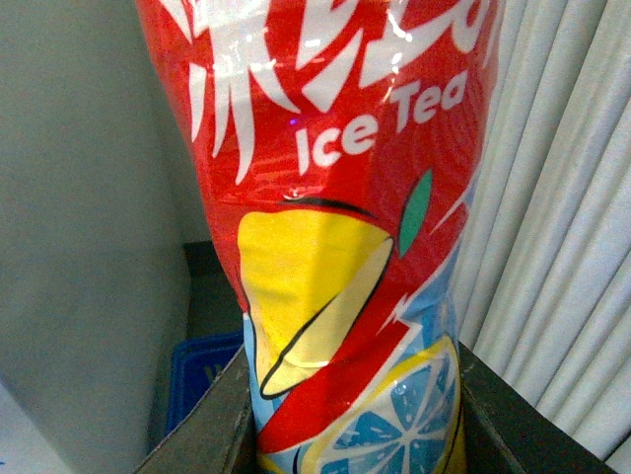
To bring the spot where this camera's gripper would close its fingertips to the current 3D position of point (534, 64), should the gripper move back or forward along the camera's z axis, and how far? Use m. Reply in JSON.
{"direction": "forward", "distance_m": 0.263}

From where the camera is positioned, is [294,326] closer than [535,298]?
Yes

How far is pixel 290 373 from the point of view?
0.063 m

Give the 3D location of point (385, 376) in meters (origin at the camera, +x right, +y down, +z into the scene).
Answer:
(0.011, 0.021, 0.062)

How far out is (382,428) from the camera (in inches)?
2.46

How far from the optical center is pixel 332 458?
2.48 inches

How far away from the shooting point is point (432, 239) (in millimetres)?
64

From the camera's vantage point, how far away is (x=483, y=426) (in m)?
0.068

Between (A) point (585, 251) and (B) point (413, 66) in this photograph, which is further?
(A) point (585, 251)

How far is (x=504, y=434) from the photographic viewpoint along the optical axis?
0.208 feet

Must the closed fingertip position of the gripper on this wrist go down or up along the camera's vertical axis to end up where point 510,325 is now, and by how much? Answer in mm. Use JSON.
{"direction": "down", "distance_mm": 75}

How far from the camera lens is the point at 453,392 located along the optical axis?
0.228 ft

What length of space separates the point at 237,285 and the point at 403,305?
0.091ft

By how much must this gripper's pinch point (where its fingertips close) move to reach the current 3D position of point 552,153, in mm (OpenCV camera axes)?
(214, -105, 265)

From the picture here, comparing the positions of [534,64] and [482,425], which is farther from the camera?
[534,64]

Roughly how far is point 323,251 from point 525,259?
1.378 ft

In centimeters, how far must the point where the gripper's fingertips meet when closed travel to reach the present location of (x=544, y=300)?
36.8

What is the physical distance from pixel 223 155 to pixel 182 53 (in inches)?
0.68

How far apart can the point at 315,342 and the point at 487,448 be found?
0.037 metres

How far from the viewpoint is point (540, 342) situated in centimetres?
39.9

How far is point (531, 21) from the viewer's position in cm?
35.0

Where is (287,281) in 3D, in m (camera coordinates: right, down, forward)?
(-0.004, 0.006, 0.060)

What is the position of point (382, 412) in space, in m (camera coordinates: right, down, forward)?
(0.011, 0.027, 0.062)

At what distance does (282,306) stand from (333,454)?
26mm
